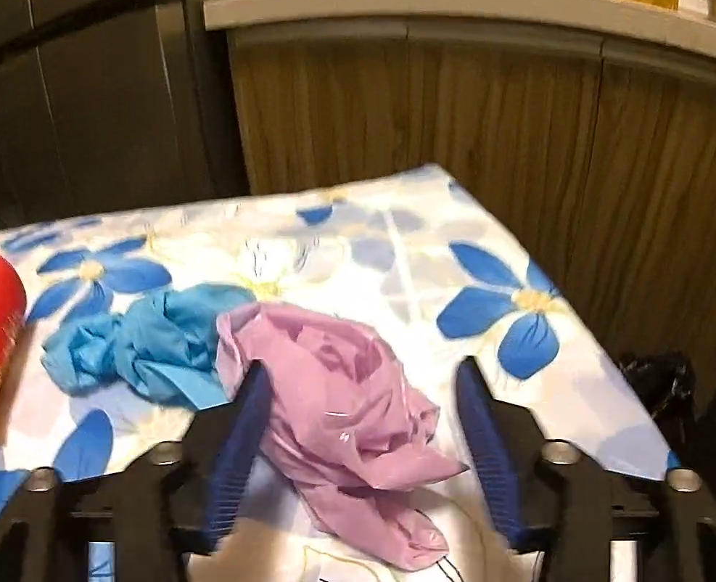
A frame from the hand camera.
Out of the surface at (219, 138) and the surface at (171, 472), which is closer in? Answer in a sentence. In the comparison between the surface at (219, 138) and the surface at (171, 472), the closer to the camera is the surface at (171, 472).
How far is the surface at (418, 209) away from the surface at (188, 180)? Round it. Answer in a sentence. The distance separating the surface at (418, 209) and the surface at (188, 180) is roughly 55 centimetres.
Distance, the surface at (112, 186) to the surface at (219, 138)? Round it. Answer in a sentence. Taking depth into account, the surface at (112, 186) and the surface at (219, 138) are 25 centimetres apart.
Between the surface at (418, 209) and the surface at (112, 186), which is further from where the shot was taken? Answer in a sentence. Comparing how far the surface at (112, 186) and the surface at (418, 209) are from the camera, the farther is the surface at (112, 186).
